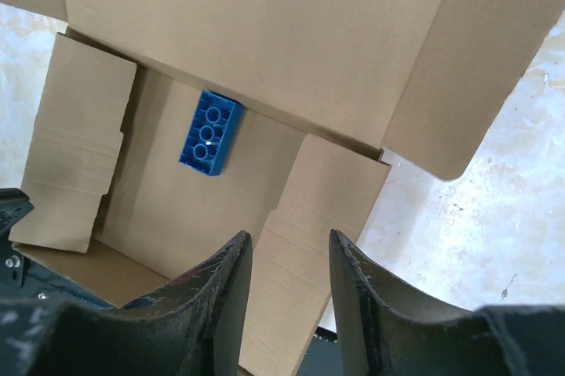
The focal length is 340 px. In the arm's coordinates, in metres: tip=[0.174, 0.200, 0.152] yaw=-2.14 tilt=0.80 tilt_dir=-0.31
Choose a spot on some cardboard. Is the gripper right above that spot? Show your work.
Cardboard: pixel (75, 140)
Going straight down, the gripper lands at: (322, 210)
Offset right in the image ~ -0.210 m
Offset up in the image ~ 0.047 m
Image right, in the arm's axes = (cos(yaw), sin(yaw)) = (cos(-2.14), sin(-2.14)) = (-0.539, -0.842)
Image up, in the arm's axes = (-sin(yaw), cos(yaw)) = (0.842, -0.539)
Move = offset right * image right + offset up * image up = -0.210 * (-0.539, -0.842) + 0.047 * (0.842, -0.539) = (0.153, 0.151) m
Target = tip + move = (0.174, 0.200) + (0.153, 0.151) = (0.327, 0.351) m
Distance to move = sqrt(0.153**2 + 0.151**2) = 0.215 m
Lined up (within 0.02 m)? 0.215 >= 0.02, so no
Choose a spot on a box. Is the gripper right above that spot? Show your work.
Box: pixel (360, 77)
Going straight down, the gripper lands at: (322, 210)
Offset right in the image ~ 0.024 m
Offset up in the image ~ 0.079 m
Image right, in the arm's axes = (cos(yaw), sin(yaw)) = (cos(-2.14), sin(-2.14)) = (-0.539, -0.842)
Image up, in the arm's axes = (-sin(yaw), cos(yaw)) = (0.842, -0.539)
Move = offset right * image right + offset up * image up = 0.024 * (-0.539, -0.842) + 0.079 * (0.842, -0.539) = (0.054, -0.063) m
Target = tip + move = (0.174, 0.200) + (0.054, -0.063) = (0.228, 0.137) m
Distance to move = sqrt(0.054**2 + (-0.063)**2) = 0.083 m
Lined up (within 0.02 m)? 0.083 >= 0.02, so no
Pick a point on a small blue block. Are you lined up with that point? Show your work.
Small blue block: pixel (219, 111)
Going straight down, the gripper lands at: (322, 210)
Offset right in the image ~ -0.091 m
Offset up in the image ~ 0.070 m
Image right, in the arm's axes = (cos(yaw), sin(yaw)) = (cos(-2.14), sin(-2.14)) = (-0.539, -0.842)
Image up, in the arm's axes = (-sin(yaw), cos(yaw)) = (0.842, -0.539)
Move = offset right * image right + offset up * image up = -0.091 * (-0.539, -0.842) + 0.070 * (0.842, -0.539) = (0.108, 0.039) m
Target = tip + move = (0.174, 0.200) + (0.108, 0.039) = (0.282, 0.239) m
Distance to move = sqrt(0.108**2 + 0.039**2) = 0.115 m
Lined up (within 0.02 m)? 0.115 >= 0.02, so no
